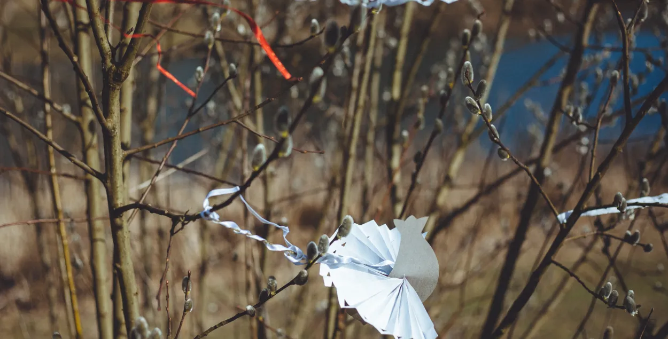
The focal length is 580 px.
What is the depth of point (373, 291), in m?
0.470
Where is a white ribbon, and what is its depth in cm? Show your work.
Location: (289, 247)
Endpoints: (202, 205), (387, 274)
Apparent size = √((387 − 202)² + (274 − 205)²) = 197 px
Physical size ≈ 16.0 cm
Distance = focal length × physical size ÷ apparent size = 580 × 16.0 ÷ 197 = 47.1 cm
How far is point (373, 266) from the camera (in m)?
0.480
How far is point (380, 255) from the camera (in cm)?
48.4
